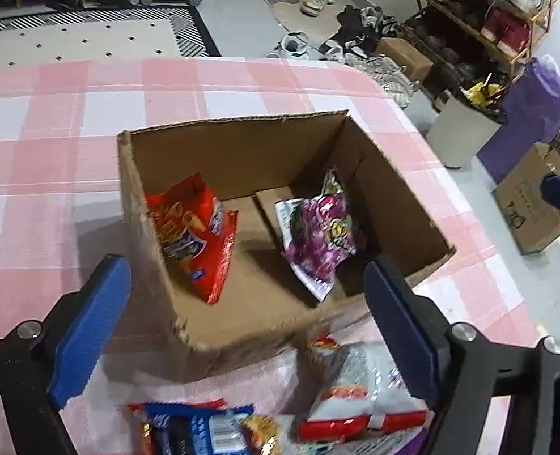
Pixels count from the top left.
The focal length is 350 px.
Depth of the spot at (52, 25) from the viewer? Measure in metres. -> 1.28 metres.
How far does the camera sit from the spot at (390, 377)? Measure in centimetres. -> 25 centimetres.
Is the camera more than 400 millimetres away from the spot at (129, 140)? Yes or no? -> No.
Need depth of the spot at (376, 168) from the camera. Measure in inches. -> 13 inches.
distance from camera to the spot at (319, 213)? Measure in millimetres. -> 324 millimetres.
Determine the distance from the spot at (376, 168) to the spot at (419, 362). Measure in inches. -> 11 inches.
